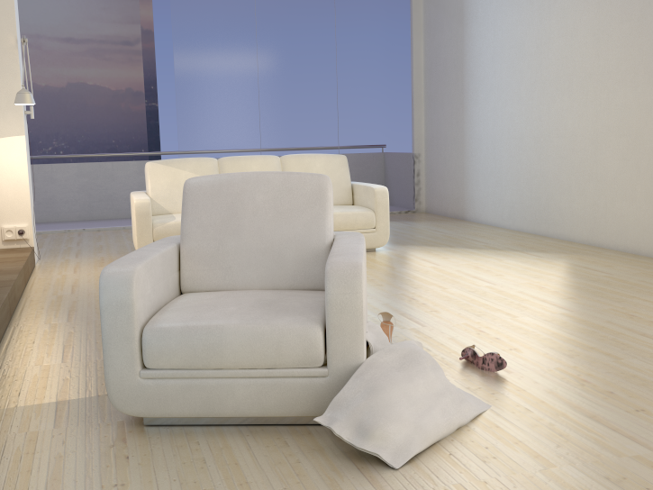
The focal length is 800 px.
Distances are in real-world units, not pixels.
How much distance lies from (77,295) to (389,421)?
11.2 ft

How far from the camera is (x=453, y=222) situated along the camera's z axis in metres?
9.10

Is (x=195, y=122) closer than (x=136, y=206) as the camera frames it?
No

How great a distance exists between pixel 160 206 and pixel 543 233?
3.63m

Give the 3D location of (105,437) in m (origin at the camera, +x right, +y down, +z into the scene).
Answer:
(-0.75, 0.66, 2.73)

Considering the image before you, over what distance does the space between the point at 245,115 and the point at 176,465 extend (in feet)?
24.8

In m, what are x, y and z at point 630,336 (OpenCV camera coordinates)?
(1.47, 0.44, 3.86)

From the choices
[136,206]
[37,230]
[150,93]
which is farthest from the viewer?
[150,93]

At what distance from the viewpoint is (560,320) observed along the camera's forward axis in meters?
4.24

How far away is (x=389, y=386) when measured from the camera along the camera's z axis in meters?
2.60

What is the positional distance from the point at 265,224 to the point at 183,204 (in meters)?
0.37

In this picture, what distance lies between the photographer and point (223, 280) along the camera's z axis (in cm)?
326

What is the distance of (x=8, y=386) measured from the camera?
3.34 m

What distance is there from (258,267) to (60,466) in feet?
3.65

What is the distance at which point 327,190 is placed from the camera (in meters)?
3.32

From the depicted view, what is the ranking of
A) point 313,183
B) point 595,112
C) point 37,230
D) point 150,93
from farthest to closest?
point 150,93 > point 37,230 > point 595,112 > point 313,183

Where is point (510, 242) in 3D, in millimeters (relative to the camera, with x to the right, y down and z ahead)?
(1682, -21, 7309)

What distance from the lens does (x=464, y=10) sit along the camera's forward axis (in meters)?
9.02

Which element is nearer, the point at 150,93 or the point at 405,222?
the point at 405,222

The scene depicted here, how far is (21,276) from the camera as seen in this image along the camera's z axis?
541cm

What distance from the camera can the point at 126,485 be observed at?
91.8 inches

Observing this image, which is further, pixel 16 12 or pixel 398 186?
pixel 398 186

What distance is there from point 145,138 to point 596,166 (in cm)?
1122
